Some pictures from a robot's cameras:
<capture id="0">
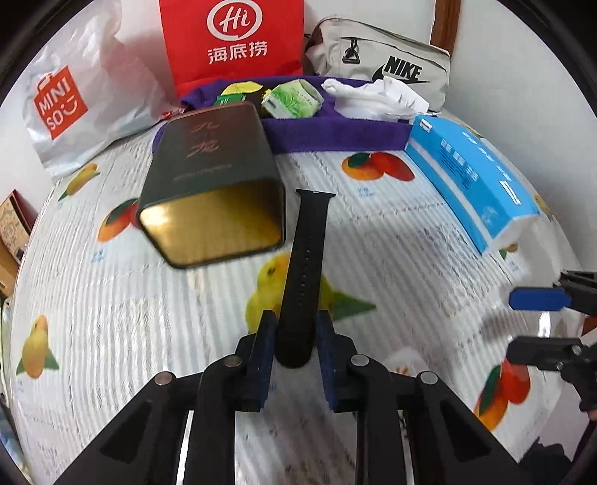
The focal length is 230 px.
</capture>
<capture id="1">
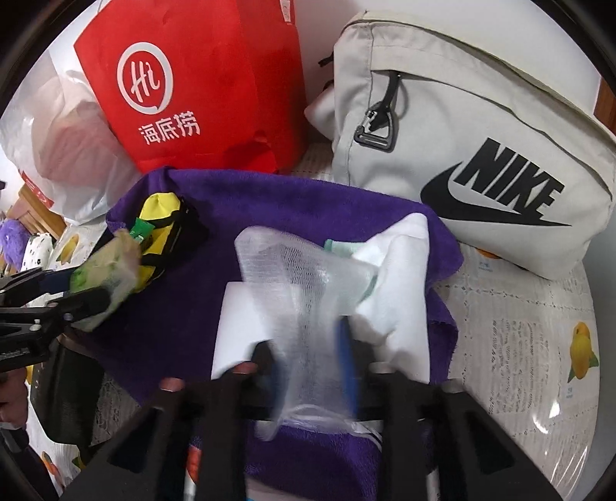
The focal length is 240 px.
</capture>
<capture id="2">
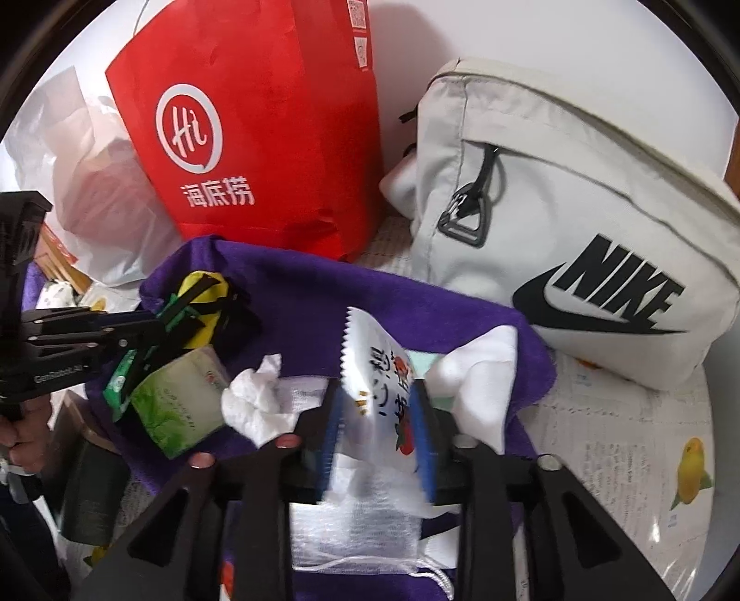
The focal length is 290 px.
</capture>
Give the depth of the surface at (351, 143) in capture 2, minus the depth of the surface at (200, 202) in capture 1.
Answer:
-42 mm.
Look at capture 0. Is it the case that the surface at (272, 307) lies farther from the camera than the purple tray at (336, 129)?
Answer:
Nope.
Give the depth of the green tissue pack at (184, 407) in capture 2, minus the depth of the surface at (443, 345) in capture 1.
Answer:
26 mm.
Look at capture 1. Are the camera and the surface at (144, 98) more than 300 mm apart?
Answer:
Nope.
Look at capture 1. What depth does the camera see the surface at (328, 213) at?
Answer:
193 mm.
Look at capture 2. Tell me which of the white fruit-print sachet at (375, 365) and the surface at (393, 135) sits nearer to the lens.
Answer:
The white fruit-print sachet at (375, 365).
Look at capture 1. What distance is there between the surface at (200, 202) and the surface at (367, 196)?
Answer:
172 mm.
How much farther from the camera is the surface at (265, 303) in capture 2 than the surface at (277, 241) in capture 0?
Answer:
85 mm.
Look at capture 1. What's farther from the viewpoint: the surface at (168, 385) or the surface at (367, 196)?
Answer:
The surface at (367, 196).
